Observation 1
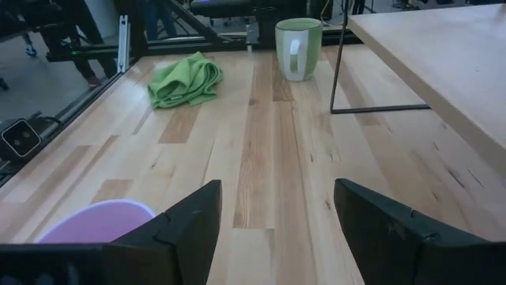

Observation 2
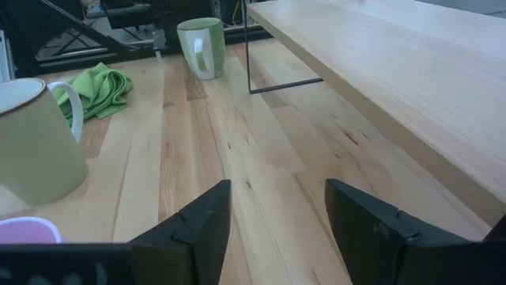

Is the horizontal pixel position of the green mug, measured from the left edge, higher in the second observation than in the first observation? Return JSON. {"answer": "no"}
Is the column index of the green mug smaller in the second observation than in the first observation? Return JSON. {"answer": "yes"}
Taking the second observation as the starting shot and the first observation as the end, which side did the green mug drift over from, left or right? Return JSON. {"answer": "left"}
